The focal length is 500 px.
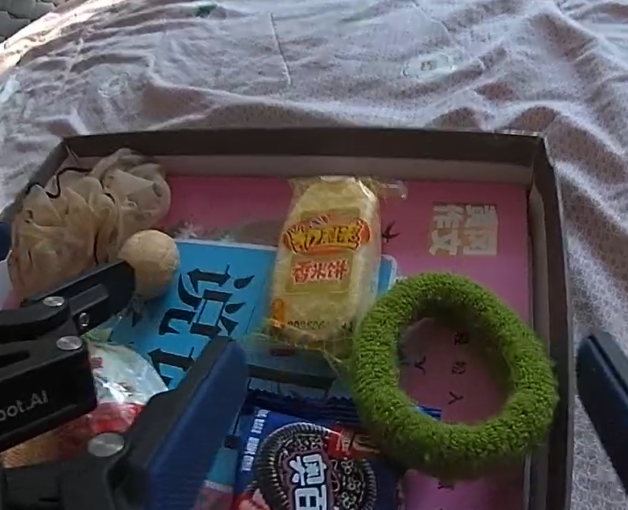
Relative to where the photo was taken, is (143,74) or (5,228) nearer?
(5,228)

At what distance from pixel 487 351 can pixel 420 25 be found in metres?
0.279

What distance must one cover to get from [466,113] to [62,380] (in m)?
0.242

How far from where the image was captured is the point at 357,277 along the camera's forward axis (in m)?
0.186

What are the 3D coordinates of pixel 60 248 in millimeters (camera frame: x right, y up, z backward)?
(-132, 1, -231)

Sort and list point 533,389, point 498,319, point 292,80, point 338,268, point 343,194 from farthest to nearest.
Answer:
point 292,80, point 343,194, point 338,268, point 498,319, point 533,389

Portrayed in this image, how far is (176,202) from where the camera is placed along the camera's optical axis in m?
0.277

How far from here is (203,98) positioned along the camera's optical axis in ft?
1.089

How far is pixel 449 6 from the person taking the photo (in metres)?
0.365

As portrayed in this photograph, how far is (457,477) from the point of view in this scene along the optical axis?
12.6 centimetres

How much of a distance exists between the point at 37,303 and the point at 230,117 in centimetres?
20.7

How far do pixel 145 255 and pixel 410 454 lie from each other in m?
0.148

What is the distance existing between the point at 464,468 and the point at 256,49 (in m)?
0.351

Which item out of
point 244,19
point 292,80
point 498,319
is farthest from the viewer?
point 244,19

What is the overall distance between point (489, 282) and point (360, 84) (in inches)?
6.89

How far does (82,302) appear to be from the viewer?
15.0 centimetres

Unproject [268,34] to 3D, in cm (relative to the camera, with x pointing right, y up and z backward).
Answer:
(-4.4, 18.6, -39.3)

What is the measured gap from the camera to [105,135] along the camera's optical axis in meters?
0.295

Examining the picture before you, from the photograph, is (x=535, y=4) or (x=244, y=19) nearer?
(x=535, y=4)

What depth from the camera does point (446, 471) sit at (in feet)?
0.412

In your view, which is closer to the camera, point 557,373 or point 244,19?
point 557,373

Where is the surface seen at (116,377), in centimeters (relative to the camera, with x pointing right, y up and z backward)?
(-6.7, -4.1, -15.2)

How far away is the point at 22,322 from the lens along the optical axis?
120 mm
